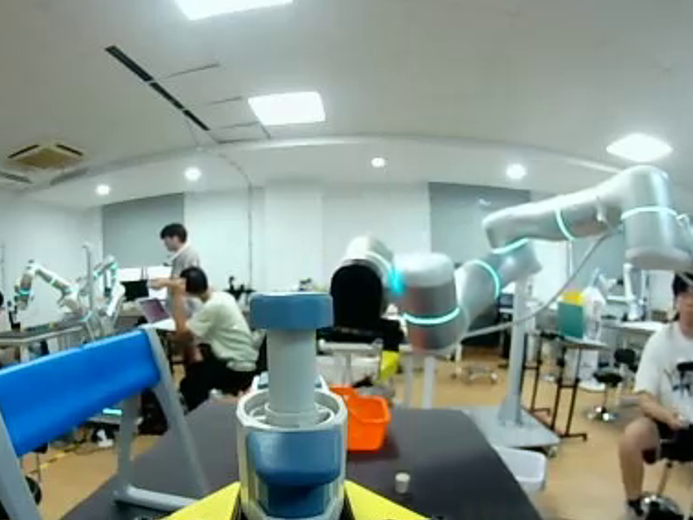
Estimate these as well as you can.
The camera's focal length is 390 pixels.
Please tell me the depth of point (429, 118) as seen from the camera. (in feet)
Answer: 11.9 ft
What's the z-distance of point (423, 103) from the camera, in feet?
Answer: 10.9 ft
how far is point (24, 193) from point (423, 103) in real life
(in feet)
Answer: 16.5 ft
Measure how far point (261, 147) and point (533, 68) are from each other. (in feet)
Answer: 9.3 ft
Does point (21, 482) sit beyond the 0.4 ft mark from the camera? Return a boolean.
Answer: true
